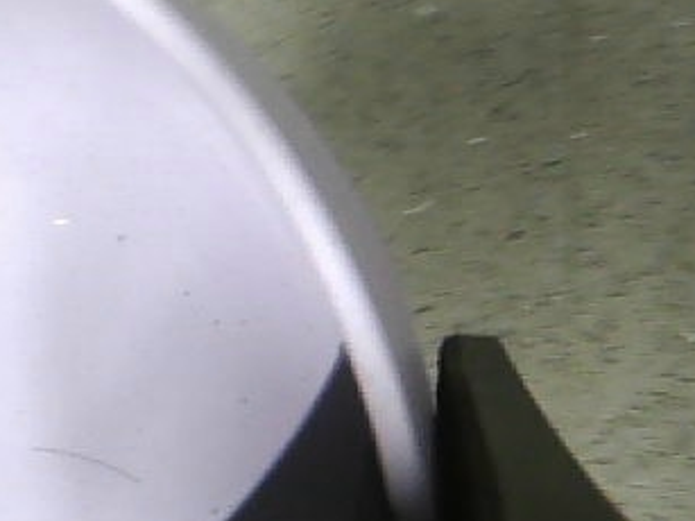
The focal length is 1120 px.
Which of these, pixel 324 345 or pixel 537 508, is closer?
pixel 537 508

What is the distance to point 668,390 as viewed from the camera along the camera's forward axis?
13.82 inches

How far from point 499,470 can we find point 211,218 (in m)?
0.07

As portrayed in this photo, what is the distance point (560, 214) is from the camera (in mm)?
370

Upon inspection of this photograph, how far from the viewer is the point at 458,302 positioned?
36.5 centimetres

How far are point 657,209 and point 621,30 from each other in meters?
0.07

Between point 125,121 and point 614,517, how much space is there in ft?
0.28

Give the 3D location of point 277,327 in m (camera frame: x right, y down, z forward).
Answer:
(-0.009, 0.008, 0.147)

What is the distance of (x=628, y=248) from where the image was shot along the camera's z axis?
1.195 feet

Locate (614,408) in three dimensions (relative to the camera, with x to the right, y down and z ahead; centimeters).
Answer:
(8.3, 4.6, 35.1)

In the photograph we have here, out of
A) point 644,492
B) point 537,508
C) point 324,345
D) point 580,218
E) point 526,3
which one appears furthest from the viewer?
point 526,3

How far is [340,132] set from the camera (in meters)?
0.39

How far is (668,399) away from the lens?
0.35 meters

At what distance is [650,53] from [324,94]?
0.379 feet

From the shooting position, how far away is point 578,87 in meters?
0.38

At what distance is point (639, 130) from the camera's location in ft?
1.23

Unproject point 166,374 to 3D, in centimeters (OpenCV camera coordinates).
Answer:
(-2.4, 1.5, 15.8)

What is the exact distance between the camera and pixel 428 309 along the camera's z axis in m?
0.36

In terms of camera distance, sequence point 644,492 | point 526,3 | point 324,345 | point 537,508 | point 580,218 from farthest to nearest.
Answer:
point 526,3 → point 580,218 → point 644,492 → point 324,345 → point 537,508

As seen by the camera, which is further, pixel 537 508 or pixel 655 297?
pixel 655 297

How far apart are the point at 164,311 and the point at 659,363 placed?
0.23 meters

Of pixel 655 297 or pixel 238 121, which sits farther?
pixel 655 297

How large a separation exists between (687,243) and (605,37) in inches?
3.13
